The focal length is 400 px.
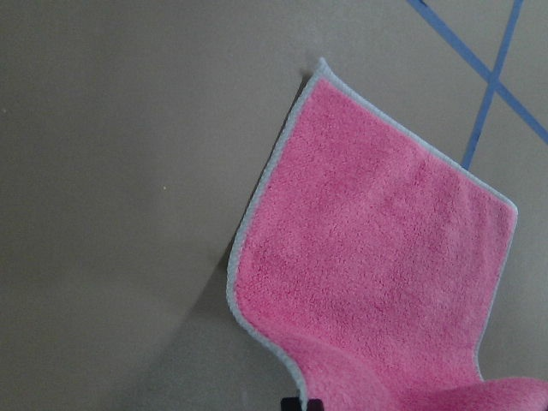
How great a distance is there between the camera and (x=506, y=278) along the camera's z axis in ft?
1.155

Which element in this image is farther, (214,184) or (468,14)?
(468,14)

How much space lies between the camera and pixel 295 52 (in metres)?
0.237

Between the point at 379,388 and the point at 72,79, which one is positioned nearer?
the point at 72,79

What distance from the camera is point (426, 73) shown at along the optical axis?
28.8 cm

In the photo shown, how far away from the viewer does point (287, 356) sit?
7.49 inches

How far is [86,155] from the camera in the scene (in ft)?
0.617

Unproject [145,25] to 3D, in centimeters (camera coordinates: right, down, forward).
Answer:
(-6.4, -9.0, 19.6)

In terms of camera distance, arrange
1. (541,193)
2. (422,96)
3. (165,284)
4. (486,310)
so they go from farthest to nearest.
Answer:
(541,193)
(486,310)
(422,96)
(165,284)

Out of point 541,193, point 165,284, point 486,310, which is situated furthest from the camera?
point 541,193

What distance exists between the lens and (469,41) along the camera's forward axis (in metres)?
0.308

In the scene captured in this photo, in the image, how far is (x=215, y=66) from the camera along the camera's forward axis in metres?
0.215

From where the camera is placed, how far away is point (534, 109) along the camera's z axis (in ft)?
1.163

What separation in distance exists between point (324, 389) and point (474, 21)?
0.294m

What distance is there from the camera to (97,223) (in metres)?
0.192

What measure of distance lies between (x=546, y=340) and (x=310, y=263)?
0.999 ft

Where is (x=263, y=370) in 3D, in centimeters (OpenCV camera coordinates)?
(-0.7, 9.9, 24.1)

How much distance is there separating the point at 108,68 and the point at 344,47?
144 millimetres

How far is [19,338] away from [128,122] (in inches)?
4.41

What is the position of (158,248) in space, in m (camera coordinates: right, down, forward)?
(-0.060, 0.022, 0.207)

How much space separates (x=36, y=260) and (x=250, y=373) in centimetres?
13.3

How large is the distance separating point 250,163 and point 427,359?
0.202m

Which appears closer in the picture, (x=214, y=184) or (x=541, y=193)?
(x=214, y=184)
